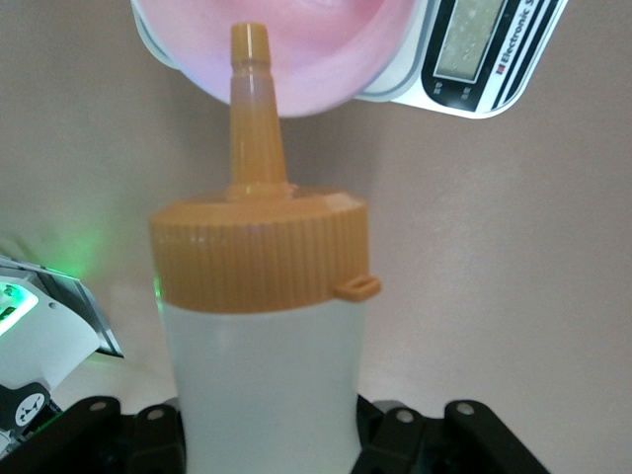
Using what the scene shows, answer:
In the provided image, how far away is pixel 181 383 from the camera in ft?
0.32

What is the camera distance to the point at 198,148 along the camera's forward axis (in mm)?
282

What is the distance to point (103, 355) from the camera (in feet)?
1.96

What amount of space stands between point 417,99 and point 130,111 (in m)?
0.20

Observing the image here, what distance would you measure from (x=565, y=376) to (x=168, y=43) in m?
0.42

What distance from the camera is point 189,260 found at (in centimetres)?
8.0

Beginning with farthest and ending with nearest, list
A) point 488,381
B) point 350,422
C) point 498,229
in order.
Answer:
1. point 488,381
2. point 498,229
3. point 350,422

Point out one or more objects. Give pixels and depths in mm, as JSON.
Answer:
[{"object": "kitchen scale", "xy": [474, 59], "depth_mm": 182}]

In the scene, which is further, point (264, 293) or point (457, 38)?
point (457, 38)

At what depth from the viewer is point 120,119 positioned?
11.09 inches

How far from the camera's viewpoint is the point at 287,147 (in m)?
0.26

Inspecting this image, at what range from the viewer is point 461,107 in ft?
0.65

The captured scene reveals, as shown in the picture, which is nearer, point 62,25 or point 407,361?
point 62,25

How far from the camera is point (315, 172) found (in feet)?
0.89

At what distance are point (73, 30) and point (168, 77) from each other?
65mm

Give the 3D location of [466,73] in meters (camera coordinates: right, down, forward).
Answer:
(0.073, -0.081, 0.187)

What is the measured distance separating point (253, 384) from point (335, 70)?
15.2cm

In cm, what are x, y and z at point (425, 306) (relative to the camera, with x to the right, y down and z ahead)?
(9.4, 6.0, 33.8)
